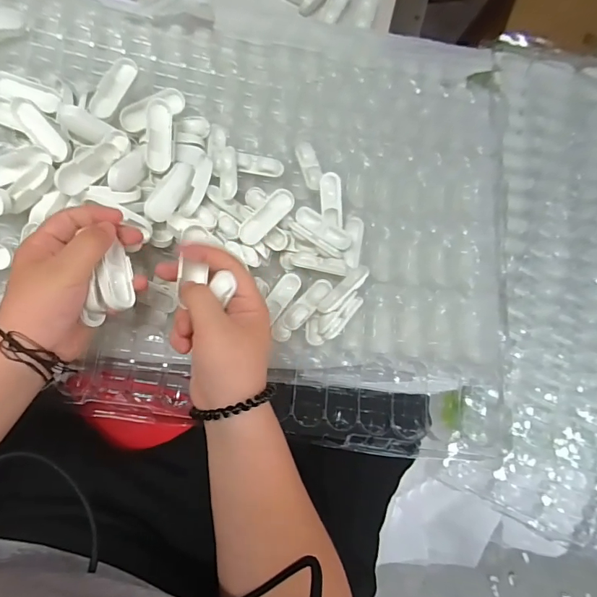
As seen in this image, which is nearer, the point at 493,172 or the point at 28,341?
the point at 28,341

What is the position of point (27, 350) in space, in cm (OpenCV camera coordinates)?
(-19.5, 3.8, 28.5)

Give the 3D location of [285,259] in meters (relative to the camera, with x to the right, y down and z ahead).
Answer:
(-0.017, -0.038, 0.458)

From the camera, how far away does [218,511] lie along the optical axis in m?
0.334

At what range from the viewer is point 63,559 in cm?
28.9

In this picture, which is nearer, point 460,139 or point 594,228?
point 460,139

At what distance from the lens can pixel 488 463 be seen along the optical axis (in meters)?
0.568

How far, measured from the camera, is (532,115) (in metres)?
0.701

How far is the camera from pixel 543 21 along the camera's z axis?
869mm

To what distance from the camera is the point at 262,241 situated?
1.443 feet

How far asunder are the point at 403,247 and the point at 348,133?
138mm

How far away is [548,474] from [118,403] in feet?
1.846

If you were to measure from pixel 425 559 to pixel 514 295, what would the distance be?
776 millimetres

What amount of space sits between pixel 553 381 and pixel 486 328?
0.250 metres

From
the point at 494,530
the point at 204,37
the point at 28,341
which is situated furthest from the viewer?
the point at 494,530

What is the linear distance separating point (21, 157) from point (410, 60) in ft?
1.462

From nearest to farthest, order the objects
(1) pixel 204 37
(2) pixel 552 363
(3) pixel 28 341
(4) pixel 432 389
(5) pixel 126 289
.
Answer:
(3) pixel 28 341 < (5) pixel 126 289 < (4) pixel 432 389 < (1) pixel 204 37 < (2) pixel 552 363

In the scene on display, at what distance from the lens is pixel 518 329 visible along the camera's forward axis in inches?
24.85

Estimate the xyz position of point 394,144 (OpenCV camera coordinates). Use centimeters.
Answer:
(10.2, -16.8, 51.9)

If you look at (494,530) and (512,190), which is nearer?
(512,190)

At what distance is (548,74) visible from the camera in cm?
72.1

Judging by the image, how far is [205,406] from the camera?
0.310 m

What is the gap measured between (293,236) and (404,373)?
7.06 inches
